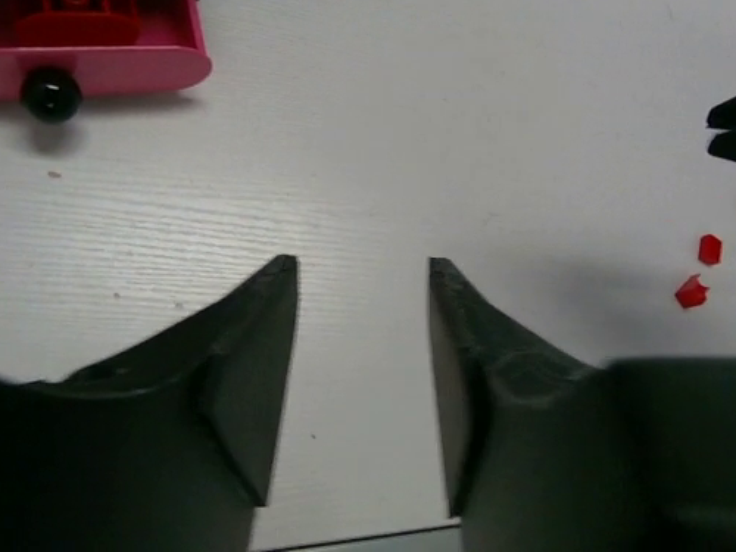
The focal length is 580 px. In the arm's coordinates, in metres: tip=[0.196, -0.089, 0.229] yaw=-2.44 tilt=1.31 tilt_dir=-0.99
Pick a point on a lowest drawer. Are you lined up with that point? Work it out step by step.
Lowest drawer: at (69, 71)
Where the gripper would land if lowered straight down: (213, 365)
Gap right in the picture ~ -0.103 m
Gap up in the picture ~ 0.149 m
Picture right, in the arm's axes = (cos(yaw), sin(yaw)) = (cos(-2.44), sin(-2.44)) = (-0.764, -0.645)
Picture up, in the arm's axes = (-sin(yaw), cos(yaw)) = (0.645, -0.764)
Move = gap right * picture right + gap up * picture up = -0.103 * (-0.764, -0.645) + 0.149 * (0.645, -0.764) = (0.175, -0.047) m
Goal = tip + move = (0.196, -0.089) + (0.175, -0.047) = (0.371, -0.136) m
Distance to move = sqrt(0.175**2 + (-0.047)**2) = 0.181 m
Lined up (within 0.02 m)? 0.181 >= 0.02, so no
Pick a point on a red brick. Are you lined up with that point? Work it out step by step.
Red brick: at (74, 5)
Where the gripper would land if lowered straight down: (213, 365)
Gap right in the picture ~ -0.107 m
Gap up in the picture ~ 0.179 m
Picture right, in the arm's axes = (cos(yaw), sin(yaw)) = (cos(-2.44), sin(-2.44)) = (-0.764, -0.645)
Picture up, in the arm's axes = (-sin(yaw), cos(yaw)) = (0.645, -0.764)
Move = gap right * picture right + gap up * picture up = -0.107 * (-0.764, -0.645) + 0.179 * (0.645, -0.764) = (0.197, -0.068) m
Goal = tip + move = (0.196, -0.089) + (0.197, -0.068) = (0.393, -0.157) m
Distance to move = sqrt(0.197**2 + (-0.068)**2) = 0.208 m
Lined up (within 0.02 m)? 0.208 >= 0.02, so no
